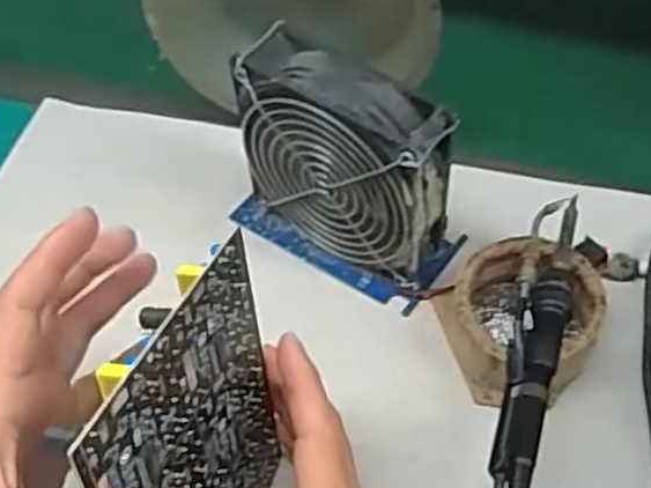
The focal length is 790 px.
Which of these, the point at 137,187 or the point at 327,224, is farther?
the point at 137,187

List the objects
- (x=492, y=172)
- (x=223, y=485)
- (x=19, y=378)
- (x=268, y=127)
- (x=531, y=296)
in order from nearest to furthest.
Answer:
(x=19, y=378)
(x=223, y=485)
(x=531, y=296)
(x=268, y=127)
(x=492, y=172)

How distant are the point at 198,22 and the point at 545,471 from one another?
0.343 metres

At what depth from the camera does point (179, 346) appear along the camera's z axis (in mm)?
307

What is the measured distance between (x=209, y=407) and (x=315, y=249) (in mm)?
187

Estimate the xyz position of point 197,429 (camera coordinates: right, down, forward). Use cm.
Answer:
(-5.1, 7.6, 32.6)

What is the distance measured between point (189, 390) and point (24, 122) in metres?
0.345

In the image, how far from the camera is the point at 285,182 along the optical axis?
482mm

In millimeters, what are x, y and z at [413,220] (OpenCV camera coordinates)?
(49, -13, 438)

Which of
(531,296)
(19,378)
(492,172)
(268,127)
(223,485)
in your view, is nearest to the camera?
(19,378)

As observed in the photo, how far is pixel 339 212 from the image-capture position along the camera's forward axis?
1.533 feet

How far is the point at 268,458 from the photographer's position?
0.406 meters

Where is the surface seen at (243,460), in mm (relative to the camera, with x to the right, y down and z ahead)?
(-38, 102, 374)

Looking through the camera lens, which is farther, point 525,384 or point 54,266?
point 525,384

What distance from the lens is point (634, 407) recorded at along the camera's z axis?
44.4 centimetres

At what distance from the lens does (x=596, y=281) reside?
0.435 metres

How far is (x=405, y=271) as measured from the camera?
46.9 centimetres

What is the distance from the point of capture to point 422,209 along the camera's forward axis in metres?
0.431

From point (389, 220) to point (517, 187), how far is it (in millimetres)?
130

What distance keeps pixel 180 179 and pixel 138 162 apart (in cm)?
3.3

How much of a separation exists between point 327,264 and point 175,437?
0.213 metres

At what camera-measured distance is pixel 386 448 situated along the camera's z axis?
1.394 ft
